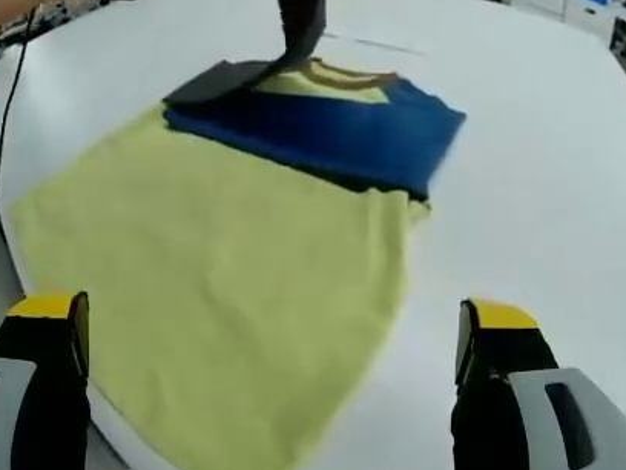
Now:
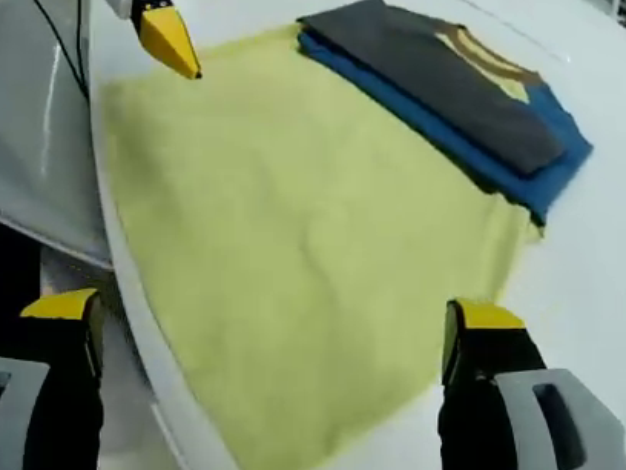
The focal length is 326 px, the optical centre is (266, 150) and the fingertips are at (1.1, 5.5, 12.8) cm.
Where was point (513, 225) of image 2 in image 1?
[393, 209]
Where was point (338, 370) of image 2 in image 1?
[269, 388]
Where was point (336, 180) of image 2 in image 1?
[220, 227]
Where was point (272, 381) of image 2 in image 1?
[212, 410]
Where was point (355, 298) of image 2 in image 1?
[265, 320]
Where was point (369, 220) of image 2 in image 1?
[256, 251]
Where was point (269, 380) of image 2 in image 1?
[209, 410]
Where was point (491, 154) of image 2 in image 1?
[357, 158]
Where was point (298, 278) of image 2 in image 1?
[207, 317]
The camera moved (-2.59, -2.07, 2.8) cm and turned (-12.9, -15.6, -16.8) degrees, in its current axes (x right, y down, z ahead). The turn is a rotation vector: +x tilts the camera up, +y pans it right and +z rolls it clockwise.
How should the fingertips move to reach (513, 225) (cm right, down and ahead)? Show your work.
Same point in image 1: (393, 209)
Lens distortion: too large to triangulate
Depth ≈ 16.9 cm
Right of the camera ≈ 16.6 cm
Down from the camera ≈ 5.0 cm
From the fingertips = (right, down, depth) - fingertips = (16.6, 5.0, 16.9) - (1.1, 5.5, 12.8) = (15.5, -0.5, 4.1) cm
Between the fingers? no
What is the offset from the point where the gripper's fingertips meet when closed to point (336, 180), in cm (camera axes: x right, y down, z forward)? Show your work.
Same point in image 1: (220, 227)
Lens distortion: too large to triangulate
Depth ≈ 22.1 cm
Right of the camera = (x - centre x) × depth / focal length = (336 - 266) × 22.1 / 326 = 4.7 cm
Down from the camera = (y - centre y) × depth / focal length = (180 - 150) × 22.1 / 326 = 2.0 cm
From the fingertips = (right, down, depth) - fingertips = (4.7, 2.0, 22.1) - (1.1, 5.5, 12.8) = (3.6, -3.5, 9.3) cm
Between the fingers? no
